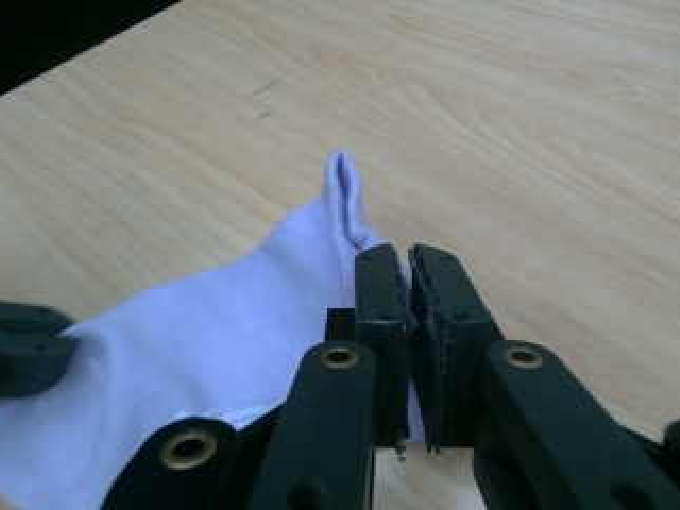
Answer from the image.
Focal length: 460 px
Depth comparison of the surface at (209, 115) and the fabric located at (232, 319): the farther is the surface at (209, 115).
Comparing the surface at (653, 347) with the surface at (137, 168), the object at greater depth is the surface at (137, 168).
The distance between the lens and the surface at (7, 239) is 22 cm.
A straight line from the surface at (209, 115) to the fabric located at (232, 319) would be 14 cm long.
